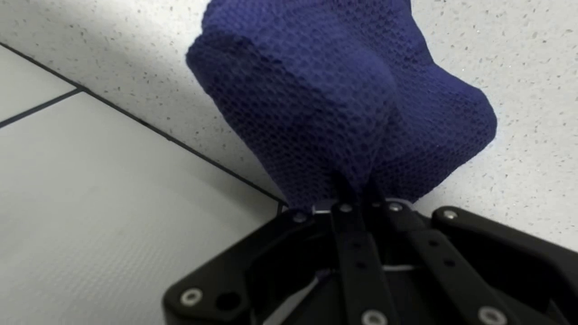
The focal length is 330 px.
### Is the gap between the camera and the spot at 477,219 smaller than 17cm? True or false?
True.

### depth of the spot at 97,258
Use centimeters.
18

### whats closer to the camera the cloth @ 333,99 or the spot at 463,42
cloth @ 333,99

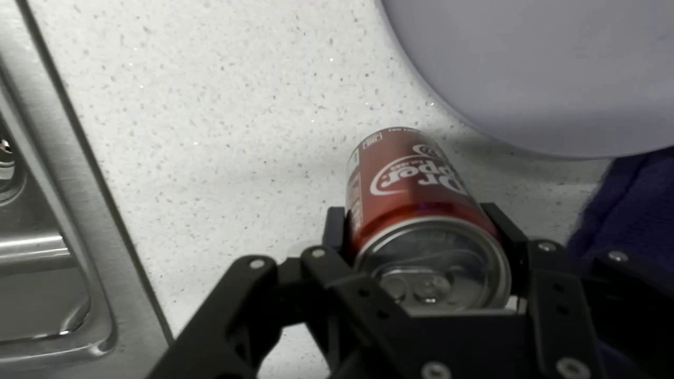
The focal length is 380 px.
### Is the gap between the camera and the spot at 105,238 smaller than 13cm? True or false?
False.

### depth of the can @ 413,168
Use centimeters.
16

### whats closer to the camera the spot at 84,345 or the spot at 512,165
spot at 512,165

